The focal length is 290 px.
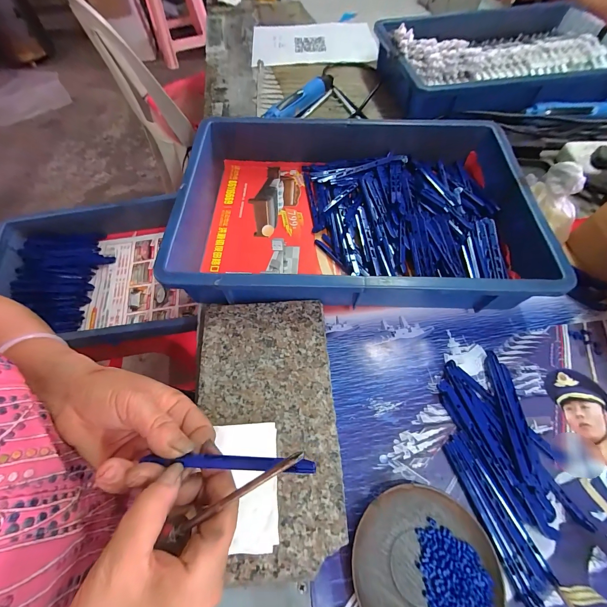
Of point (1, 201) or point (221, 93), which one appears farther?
point (1, 201)

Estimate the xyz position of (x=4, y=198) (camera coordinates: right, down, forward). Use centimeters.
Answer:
(-157.2, -55.2, 151.0)

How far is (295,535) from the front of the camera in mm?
233

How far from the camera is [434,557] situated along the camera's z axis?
23.9 centimetres

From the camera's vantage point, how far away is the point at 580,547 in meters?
0.250

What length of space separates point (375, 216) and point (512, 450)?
305 mm

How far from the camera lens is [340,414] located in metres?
0.299

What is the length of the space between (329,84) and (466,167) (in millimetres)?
352

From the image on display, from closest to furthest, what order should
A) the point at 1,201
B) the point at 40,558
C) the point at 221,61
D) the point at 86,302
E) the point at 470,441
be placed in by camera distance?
the point at 40,558
the point at 470,441
the point at 86,302
the point at 221,61
the point at 1,201

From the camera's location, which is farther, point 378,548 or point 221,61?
point 221,61

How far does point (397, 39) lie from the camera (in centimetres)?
52.9

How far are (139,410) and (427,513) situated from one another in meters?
0.257

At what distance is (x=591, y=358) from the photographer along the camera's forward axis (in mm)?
328

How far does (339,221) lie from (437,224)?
131 mm

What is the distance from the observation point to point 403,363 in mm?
327

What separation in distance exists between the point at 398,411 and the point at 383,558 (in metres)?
0.122

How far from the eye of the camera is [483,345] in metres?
0.338

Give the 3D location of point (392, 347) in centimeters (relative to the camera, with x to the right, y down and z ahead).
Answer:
(10.4, 5.1, 33.7)

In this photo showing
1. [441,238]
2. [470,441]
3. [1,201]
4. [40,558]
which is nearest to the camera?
[40,558]

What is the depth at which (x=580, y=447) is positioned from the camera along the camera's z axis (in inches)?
11.27

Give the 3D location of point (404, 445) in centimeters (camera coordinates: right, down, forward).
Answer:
(10.1, 14.2, 28.7)

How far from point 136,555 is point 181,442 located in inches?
2.36
